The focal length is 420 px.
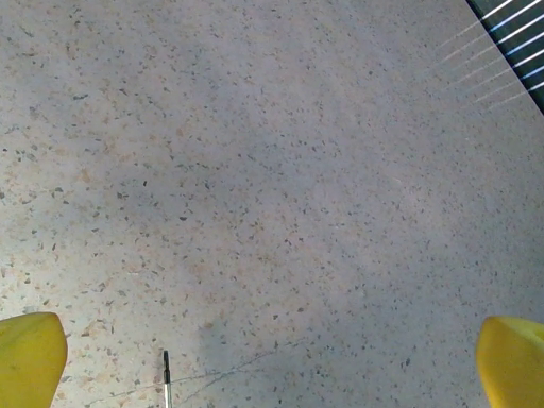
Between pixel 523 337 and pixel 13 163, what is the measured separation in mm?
211

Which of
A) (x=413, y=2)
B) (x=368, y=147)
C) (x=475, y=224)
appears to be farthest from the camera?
(x=413, y=2)

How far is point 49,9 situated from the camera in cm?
22.2

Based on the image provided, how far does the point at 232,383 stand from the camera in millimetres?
222

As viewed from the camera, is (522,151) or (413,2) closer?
(413,2)

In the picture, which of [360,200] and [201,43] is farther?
[360,200]

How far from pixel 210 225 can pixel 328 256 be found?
0.09 metres

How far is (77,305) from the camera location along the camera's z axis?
193 mm

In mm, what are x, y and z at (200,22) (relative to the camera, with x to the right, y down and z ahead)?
(-49, -123, 275)

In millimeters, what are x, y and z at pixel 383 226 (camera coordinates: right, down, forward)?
(84, 17, 314)

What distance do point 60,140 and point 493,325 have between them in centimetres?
20.4

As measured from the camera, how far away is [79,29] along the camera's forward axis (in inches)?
9.00

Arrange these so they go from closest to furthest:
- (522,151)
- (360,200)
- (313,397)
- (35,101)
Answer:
(35,101) → (313,397) → (360,200) → (522,151)

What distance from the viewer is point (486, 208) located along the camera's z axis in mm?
393

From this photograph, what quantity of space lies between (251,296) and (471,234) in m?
0.23

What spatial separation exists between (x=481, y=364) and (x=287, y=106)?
230 mm

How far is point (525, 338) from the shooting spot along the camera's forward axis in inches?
3.11

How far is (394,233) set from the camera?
12.57 inches

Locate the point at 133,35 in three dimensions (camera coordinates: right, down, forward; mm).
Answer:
(-85, -103, 246)

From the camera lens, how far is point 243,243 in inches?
9.78

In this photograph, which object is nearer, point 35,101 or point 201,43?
point 35,101

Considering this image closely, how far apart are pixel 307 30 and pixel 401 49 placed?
115 mm

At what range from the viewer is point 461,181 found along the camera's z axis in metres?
0.39
